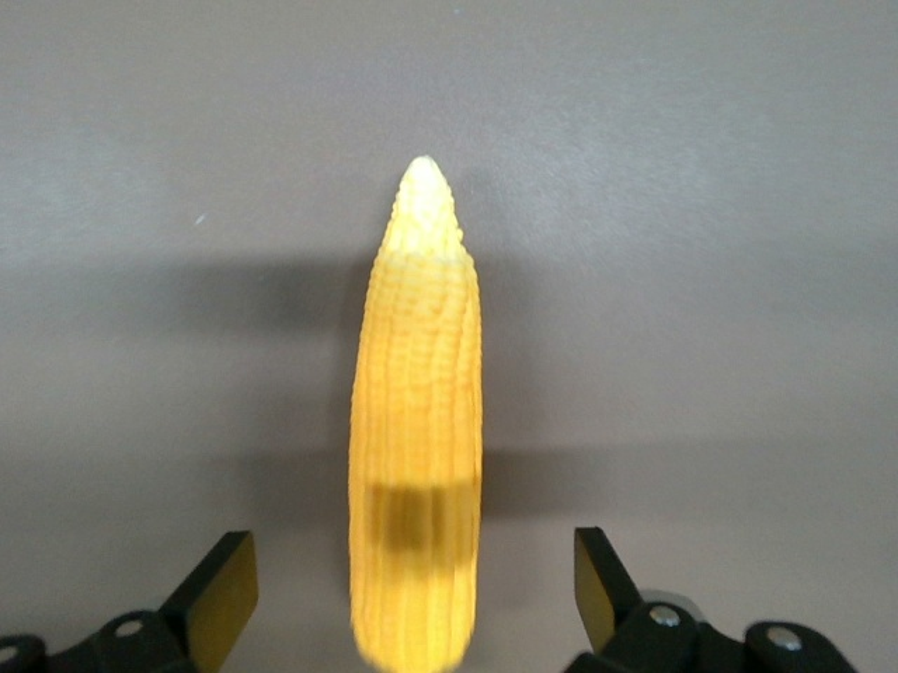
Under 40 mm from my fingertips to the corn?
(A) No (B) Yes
B
